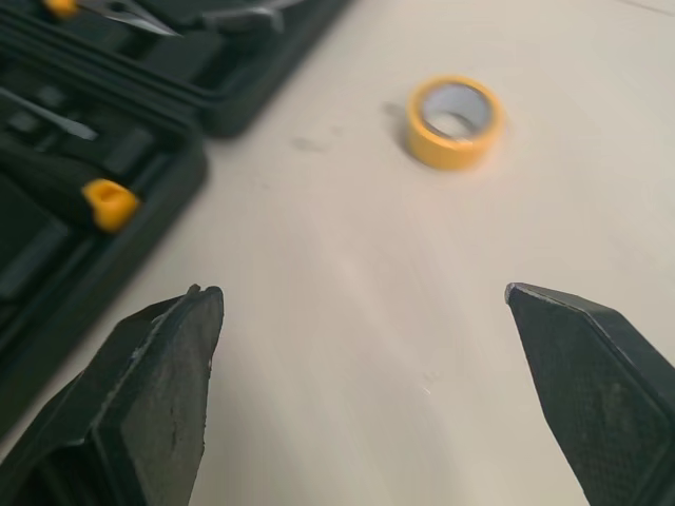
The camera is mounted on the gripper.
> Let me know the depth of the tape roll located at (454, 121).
I'd estimate 215 mm.
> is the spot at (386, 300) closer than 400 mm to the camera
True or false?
true
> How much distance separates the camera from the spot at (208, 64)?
214 mm or so.
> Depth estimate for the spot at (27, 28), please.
Close to 223 mm.
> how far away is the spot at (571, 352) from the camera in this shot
About 74 mm from the camera.
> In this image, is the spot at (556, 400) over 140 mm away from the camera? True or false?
false
